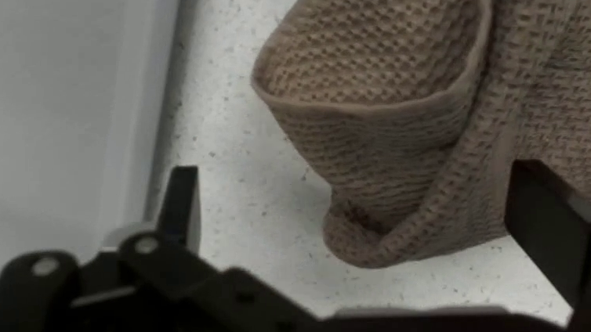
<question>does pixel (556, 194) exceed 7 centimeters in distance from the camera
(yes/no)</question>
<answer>yes</answer>
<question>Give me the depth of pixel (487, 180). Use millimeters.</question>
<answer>Maybe 202 millimeters.</answer>
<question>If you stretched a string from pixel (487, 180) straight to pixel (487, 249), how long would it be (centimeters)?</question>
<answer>Roughly 11.2 centimeters in a straight line.</answer>
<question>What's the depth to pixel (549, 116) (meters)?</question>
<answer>Its depth is about 0.212 meters.</answer>
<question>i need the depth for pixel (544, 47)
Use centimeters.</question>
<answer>I'd say 17.6 centimeters.</answer>
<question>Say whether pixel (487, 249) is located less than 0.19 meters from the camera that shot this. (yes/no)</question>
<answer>no</answer>
